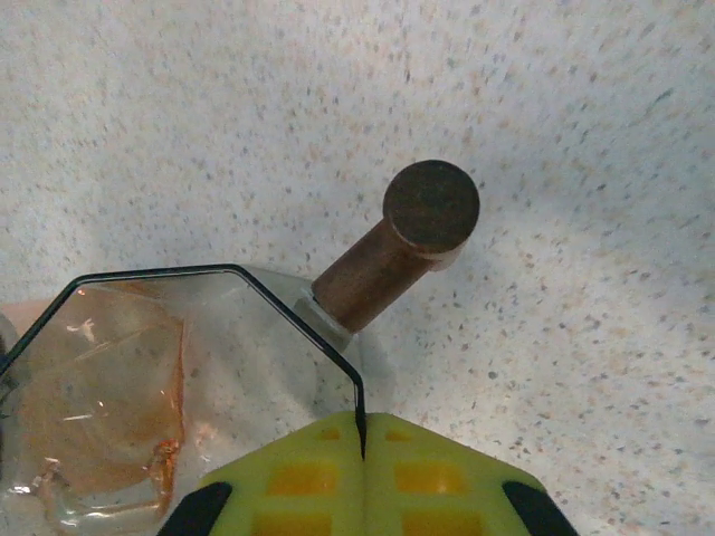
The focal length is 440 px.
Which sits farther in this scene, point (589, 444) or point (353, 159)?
point (353, 159)

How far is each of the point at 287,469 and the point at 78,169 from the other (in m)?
0.281

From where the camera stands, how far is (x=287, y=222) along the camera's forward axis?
0.717 feet

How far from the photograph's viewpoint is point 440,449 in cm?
7.2

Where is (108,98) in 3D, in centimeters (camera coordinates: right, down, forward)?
(-15.7, -10.9, 27.1)

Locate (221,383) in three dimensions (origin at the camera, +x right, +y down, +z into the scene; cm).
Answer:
(-7.0, 5.6, 22.2)

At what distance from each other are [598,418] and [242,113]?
219mm

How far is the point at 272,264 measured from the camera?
220 millimetres

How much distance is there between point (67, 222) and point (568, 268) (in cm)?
28.7

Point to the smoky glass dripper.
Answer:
[168,369]

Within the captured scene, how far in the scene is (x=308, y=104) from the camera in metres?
0.220

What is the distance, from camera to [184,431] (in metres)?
0.225

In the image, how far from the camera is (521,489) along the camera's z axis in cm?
6.0

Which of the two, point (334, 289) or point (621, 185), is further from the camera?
point (621, 185)

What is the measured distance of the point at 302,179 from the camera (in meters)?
0.218

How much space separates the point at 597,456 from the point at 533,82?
0.498 ft

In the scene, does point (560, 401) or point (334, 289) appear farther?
point (560, 401)

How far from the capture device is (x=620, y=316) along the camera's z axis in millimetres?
164
